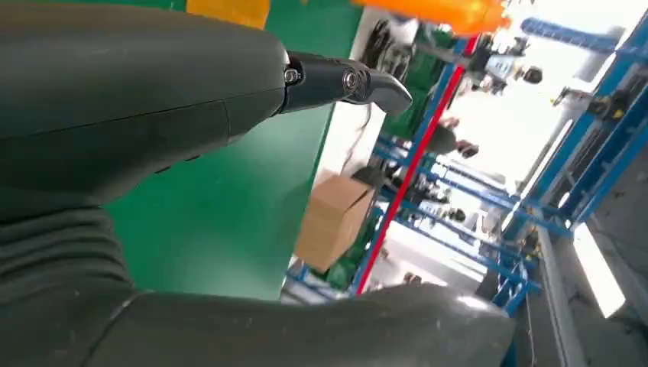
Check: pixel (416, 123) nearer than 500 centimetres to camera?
Yes.
